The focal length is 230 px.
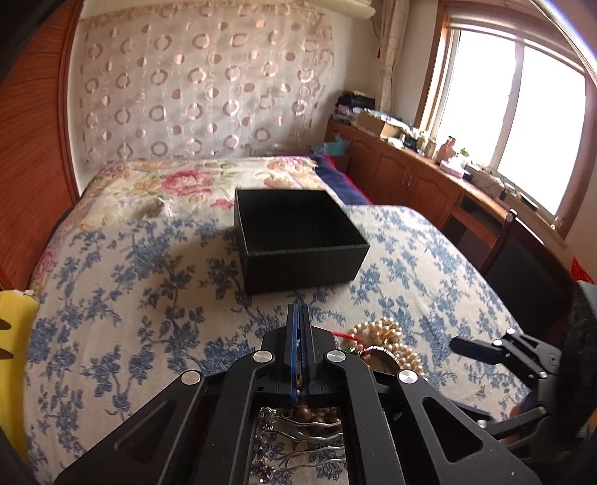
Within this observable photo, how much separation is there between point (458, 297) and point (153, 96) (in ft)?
7.125

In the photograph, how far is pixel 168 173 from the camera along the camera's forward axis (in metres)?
1.042

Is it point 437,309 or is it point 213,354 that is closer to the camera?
point 213,354

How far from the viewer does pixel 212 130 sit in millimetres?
1690

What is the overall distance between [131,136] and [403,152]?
2.166m

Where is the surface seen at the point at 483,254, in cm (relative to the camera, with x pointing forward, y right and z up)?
(128.4, 135.8, -0.3)

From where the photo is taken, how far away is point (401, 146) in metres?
1.464

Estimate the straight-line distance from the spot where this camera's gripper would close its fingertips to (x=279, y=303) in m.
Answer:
0.102

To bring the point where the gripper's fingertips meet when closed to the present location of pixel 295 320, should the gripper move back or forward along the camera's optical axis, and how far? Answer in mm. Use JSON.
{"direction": "back", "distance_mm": 23}

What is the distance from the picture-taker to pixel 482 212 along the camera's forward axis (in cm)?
105.3

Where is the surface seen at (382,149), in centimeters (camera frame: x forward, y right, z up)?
(154.0, 64.1, 79.3)

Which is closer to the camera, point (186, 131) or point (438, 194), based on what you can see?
point (438, 194)

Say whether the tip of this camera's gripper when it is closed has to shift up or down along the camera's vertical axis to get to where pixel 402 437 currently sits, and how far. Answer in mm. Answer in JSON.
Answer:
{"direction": "down", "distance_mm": 20}

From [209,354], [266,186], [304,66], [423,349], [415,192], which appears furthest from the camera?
[304,66]

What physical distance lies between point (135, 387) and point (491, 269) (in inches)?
40.88

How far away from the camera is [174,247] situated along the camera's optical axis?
0.855ft

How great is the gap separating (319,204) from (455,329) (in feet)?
0.842

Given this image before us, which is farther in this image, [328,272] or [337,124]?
[337,124]

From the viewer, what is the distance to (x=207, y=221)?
0.312 m

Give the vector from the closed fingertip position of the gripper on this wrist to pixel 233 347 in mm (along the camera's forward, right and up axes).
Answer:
(53, -56, -47)

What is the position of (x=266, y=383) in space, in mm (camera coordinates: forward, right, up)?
(68, -11, -44)

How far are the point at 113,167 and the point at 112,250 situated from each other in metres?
1.164

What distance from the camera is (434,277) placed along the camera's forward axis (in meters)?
0.305

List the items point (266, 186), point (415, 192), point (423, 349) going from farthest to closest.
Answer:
point (415, 192) → point (266, 186) → point (423, 349)

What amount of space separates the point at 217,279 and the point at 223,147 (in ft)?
6.457

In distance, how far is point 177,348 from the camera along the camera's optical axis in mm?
169

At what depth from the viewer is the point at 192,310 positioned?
0.663ft
